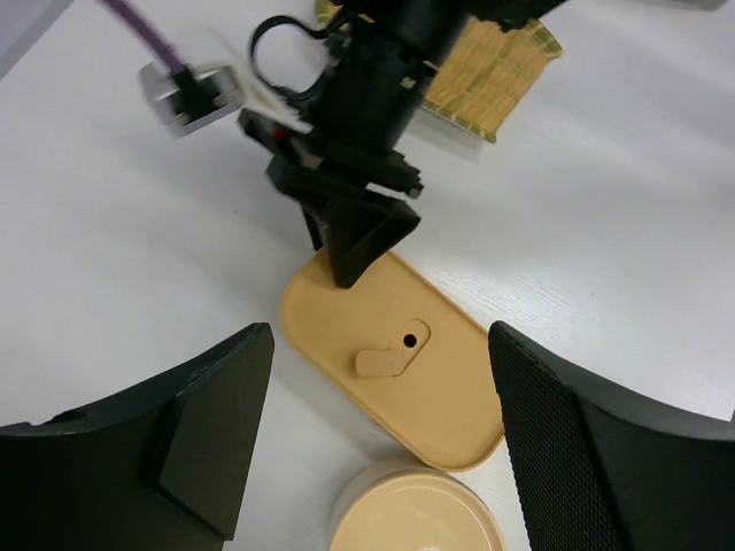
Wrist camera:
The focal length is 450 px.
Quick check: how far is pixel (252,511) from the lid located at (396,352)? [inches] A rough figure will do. Approx. 6 in.
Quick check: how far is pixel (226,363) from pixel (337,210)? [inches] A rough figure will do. Approx. 7 in.
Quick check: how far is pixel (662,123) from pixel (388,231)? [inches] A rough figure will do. Approx. 14 in.
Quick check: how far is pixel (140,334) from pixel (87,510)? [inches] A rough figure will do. Approx. 13 in.
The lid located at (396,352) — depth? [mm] Approx. 323 mm.
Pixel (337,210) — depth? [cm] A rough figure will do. Approx. 26 cm.
